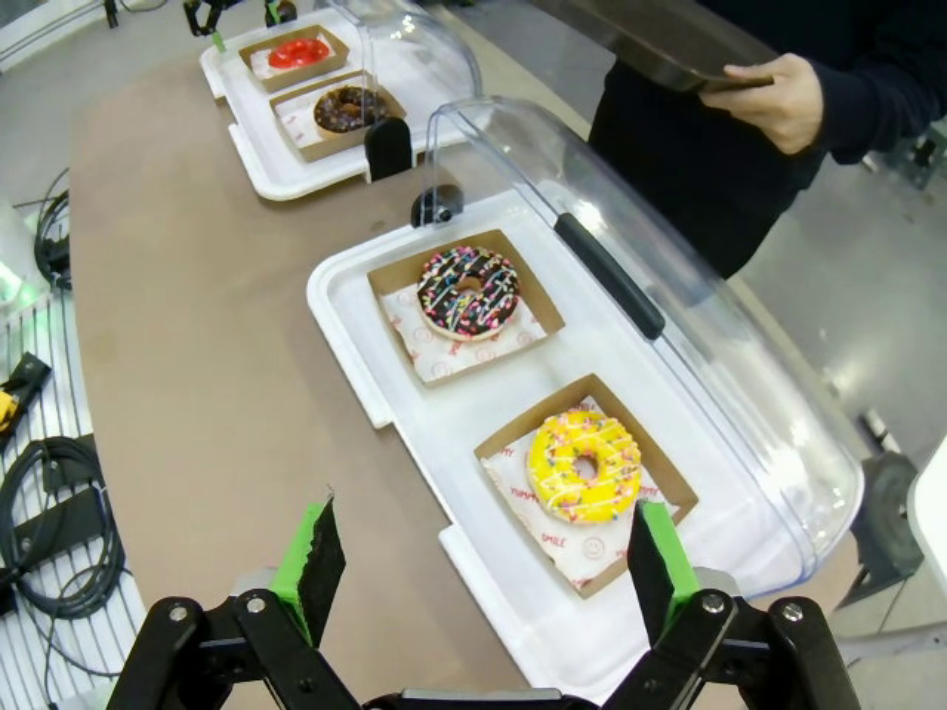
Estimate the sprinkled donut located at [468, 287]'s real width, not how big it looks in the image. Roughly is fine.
9 cm

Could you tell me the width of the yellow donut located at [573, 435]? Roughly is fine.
9 cm

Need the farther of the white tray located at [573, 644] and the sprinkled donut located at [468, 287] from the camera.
the sprinkled donut

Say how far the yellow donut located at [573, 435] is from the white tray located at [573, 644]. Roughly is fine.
17 cm

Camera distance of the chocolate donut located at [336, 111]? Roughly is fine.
60 cm

